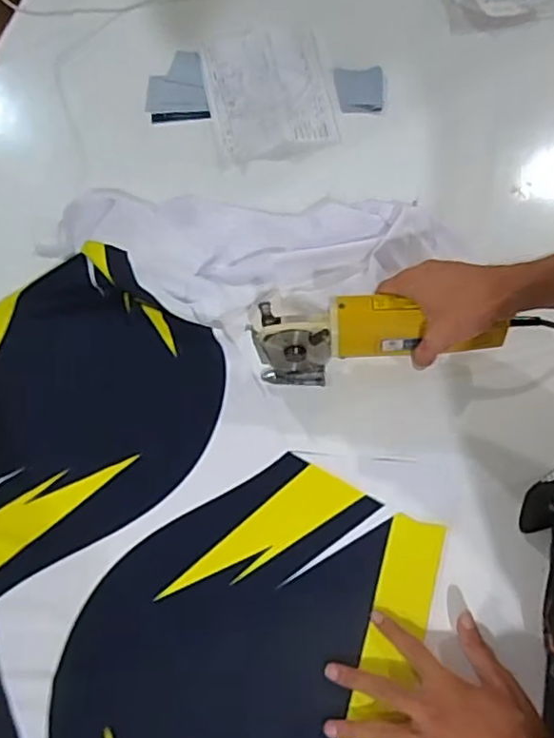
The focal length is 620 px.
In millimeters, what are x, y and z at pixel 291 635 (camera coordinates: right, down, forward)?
(13, 243, 561)

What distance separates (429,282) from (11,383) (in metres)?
0.459

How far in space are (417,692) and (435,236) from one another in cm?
47.3

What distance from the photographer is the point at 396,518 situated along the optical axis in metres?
0.594

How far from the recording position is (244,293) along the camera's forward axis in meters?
0.694

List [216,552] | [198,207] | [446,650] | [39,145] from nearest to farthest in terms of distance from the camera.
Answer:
[446,650], [216,552], [198,207], [39,145]

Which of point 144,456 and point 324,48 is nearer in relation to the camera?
point 144,456

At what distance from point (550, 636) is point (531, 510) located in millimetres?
110

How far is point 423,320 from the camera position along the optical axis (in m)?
0.573

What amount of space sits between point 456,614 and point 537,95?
627 mm

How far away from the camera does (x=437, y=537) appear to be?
587 mm

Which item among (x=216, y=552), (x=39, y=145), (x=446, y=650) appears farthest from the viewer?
(x=39, y=145)

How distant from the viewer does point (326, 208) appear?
0.698m

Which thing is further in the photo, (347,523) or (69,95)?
(69,95)

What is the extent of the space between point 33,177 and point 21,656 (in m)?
0.602

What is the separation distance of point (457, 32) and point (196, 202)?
0.418 meters

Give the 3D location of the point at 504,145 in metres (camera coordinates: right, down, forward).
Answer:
(0.287, -0.283, 0.777)

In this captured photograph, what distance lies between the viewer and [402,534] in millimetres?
589

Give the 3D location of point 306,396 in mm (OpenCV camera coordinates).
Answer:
(31, 28, 642)

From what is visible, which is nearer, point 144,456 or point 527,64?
point 144,456

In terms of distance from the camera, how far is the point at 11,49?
0.822 meters

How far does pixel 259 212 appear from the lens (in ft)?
2.385

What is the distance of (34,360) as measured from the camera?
0.690 metres
